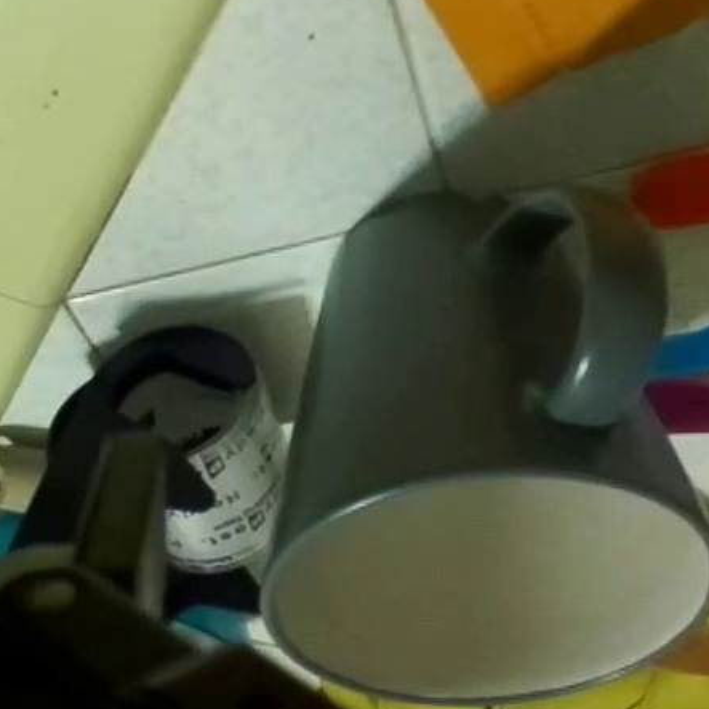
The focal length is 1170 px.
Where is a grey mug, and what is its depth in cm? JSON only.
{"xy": [404, 397], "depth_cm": 24.0}
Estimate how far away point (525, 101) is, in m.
0.275
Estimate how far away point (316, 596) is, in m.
0.255
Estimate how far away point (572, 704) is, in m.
0.446
